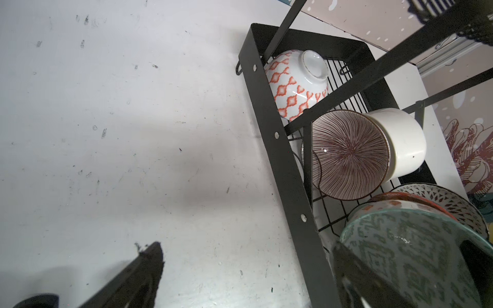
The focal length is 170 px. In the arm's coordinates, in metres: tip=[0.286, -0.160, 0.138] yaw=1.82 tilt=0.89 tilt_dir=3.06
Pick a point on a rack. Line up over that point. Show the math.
Rack: pixel (286, 171)
Where the gripper would land: (203, 234)
Error right in the picture ≈ 0.083 m
Error up in the picture ≈ 0.066 m
Picture right, in the arm's axes = (cos(yaw), sin(yaw)) = (cos(1.82), sin(1.82)) = (-0.247, 0.969)
Picture up, in the arm's axes = (-sin(yaw), cos(yaw)) = (-0.969, -0.247)
Move = error right × picture right + error up × picture up = 0.083 × (-0.247, 0.969) + 0.066 × (-0.969, -0.247) = (-0.084, 0.064) m
Goal = tip + move = (0.286, -0.160) + (-0.084, 0.064) = (0.202, -0.096) m
Distance to move = √((-0.084)² + 0.064²) = 0.106 m
Lined up to begin with (within 0.02 m)? 0.106 ≥ 0.02, so no
